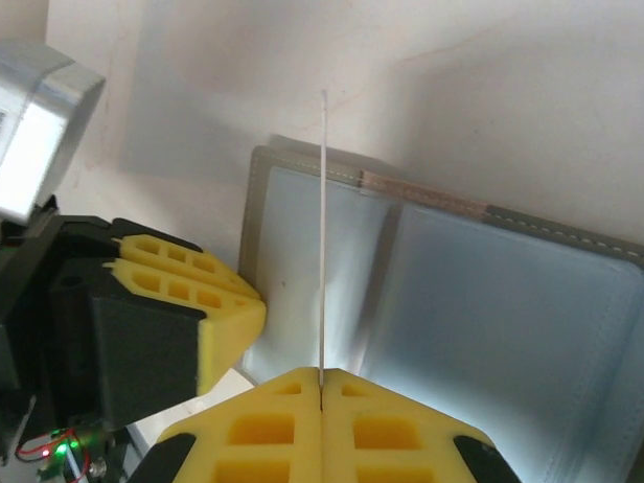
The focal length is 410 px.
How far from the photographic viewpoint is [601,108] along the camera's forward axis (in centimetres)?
9.9

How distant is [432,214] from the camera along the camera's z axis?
0.128 metres

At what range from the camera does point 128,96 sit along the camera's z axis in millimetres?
286

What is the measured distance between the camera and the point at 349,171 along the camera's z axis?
0.496 ft

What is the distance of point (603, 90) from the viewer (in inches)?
3.87

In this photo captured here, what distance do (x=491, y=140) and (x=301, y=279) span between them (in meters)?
0.085

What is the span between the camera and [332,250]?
0.503 ft

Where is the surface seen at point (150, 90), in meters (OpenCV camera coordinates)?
(-0.111, -0.098, 0.263)

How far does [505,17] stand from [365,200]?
6.8 cm

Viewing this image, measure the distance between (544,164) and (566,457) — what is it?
7.4 centimetres

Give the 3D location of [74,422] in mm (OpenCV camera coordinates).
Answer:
(-91, 66, 148)

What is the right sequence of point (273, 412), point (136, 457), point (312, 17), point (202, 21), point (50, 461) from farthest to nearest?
point (50, 461) > point (136, 457) > point (202, 21) > point (312, 17) > point (273, 412)

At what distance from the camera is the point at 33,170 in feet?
0.372

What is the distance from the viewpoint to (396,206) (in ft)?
0.450

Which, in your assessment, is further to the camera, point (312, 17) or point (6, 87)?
point (312, 17)

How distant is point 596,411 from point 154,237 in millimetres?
161

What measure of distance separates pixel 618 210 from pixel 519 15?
0.059m

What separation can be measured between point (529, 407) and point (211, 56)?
210mm

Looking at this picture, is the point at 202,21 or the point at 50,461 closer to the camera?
the point at 202,21

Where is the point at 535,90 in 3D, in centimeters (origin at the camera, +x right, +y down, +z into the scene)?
(5.7, -4.0, 10.9)

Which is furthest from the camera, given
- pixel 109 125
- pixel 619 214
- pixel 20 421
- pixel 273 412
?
pixel 109 125

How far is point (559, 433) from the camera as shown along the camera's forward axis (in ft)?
0.338
